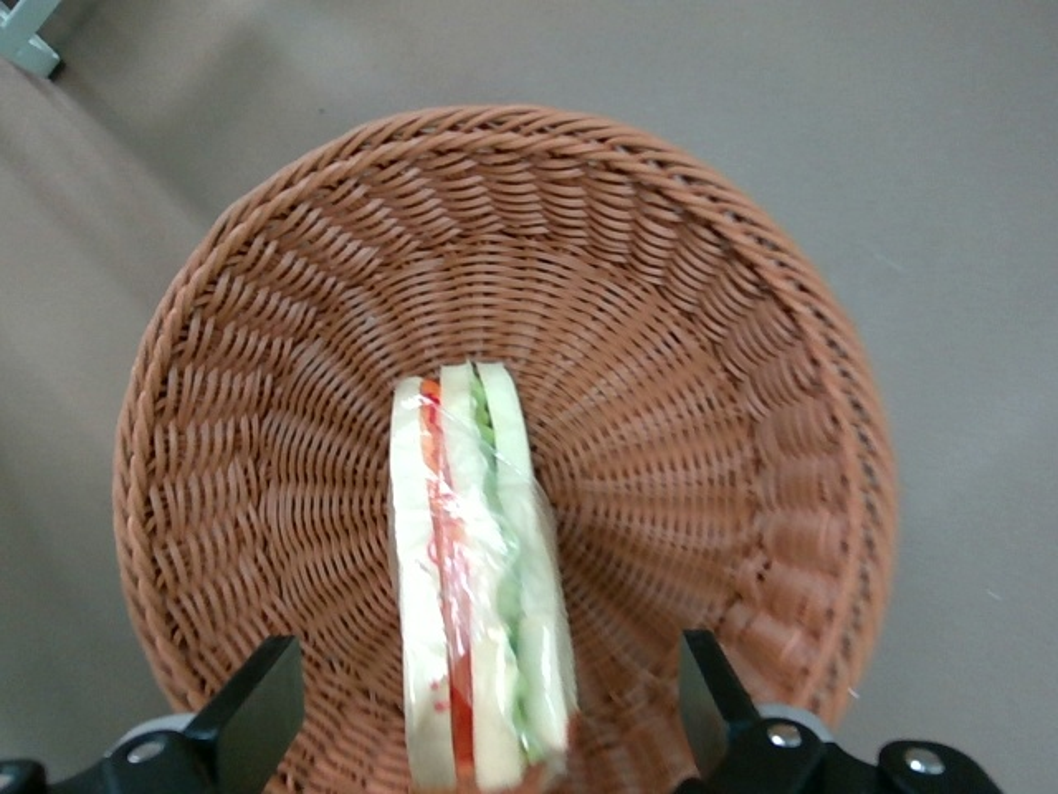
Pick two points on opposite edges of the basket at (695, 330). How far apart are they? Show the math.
Physical size ≈ 29.0 cm
Edge pixels: (116, 449), (890, 449)
Apparent size = 890 - 116 = 774 px
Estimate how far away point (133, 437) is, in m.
0.249
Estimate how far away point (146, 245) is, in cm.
30.9
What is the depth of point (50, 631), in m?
0.319
